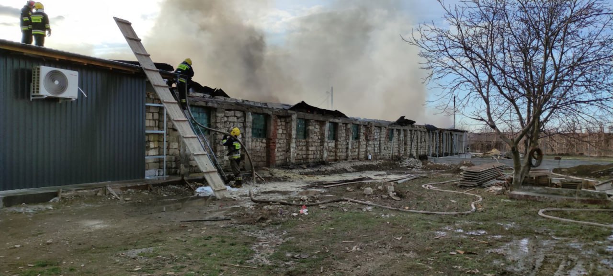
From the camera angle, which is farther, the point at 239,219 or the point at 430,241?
the point at 239,219

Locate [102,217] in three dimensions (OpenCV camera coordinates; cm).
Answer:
(-386, 151, 680)

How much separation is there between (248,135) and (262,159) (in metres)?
1.56

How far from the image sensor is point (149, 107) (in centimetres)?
1080

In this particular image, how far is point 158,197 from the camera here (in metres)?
9.26

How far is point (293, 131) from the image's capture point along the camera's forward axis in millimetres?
16938

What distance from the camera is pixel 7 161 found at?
7746 millimetres

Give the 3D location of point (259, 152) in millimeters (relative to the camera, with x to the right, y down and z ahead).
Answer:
(-2035, 609, 15461)

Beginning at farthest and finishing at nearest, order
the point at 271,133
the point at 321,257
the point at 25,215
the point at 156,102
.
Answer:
1. the point at 271,133
2. the point at 156,102
3. the point at 25,215
4. the point at 321,257

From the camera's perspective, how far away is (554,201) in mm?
8430

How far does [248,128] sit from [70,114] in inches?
263

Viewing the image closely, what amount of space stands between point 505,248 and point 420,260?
4.69ft

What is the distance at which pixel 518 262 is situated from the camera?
4.41 metres

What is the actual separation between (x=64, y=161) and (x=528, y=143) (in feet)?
41.2

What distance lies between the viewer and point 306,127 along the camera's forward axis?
18.2 m

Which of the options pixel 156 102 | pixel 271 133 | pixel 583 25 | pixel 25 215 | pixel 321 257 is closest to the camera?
pixel 321 257

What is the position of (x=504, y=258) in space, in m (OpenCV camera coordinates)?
(2.51, 1.53, 4.56)

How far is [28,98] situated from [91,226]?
13.1 ft

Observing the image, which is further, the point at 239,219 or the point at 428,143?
the point at 428,143

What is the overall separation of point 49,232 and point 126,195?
3.20 meters

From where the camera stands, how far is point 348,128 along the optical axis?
70.8ft

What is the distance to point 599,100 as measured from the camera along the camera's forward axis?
28.0 ft

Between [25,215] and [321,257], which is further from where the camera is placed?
[25,215]
